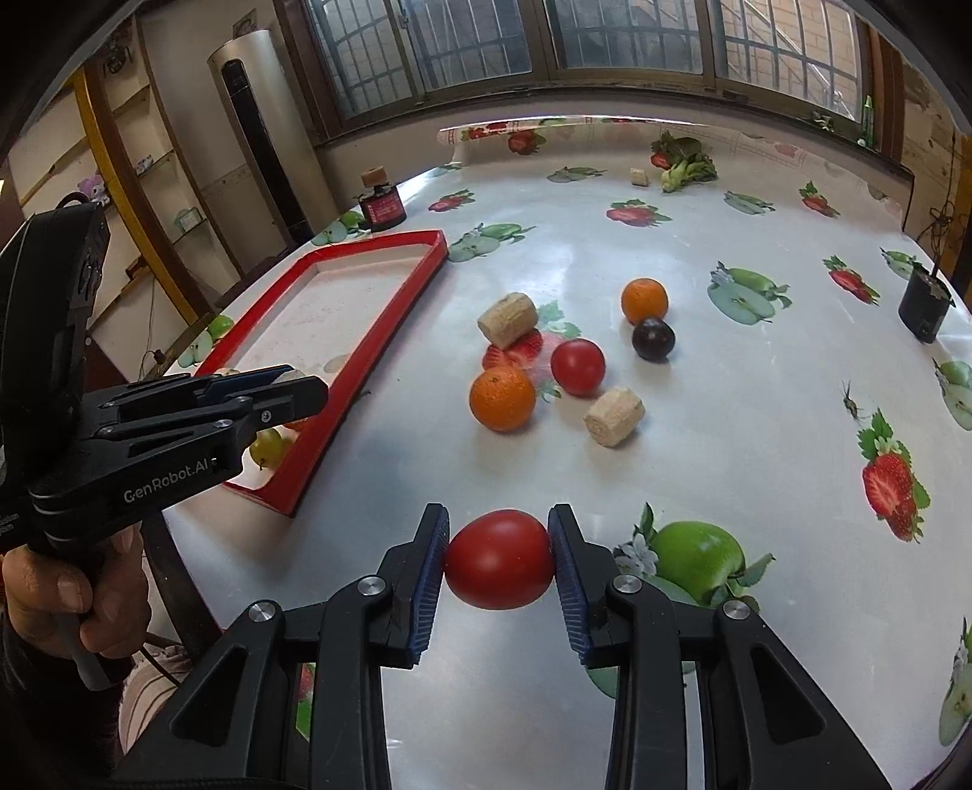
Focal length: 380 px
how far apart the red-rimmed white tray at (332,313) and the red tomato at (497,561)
Roughly 0.320 meters.

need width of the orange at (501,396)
Roughly 0.035 meters.

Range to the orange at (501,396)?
Roughly 0.193 meters.

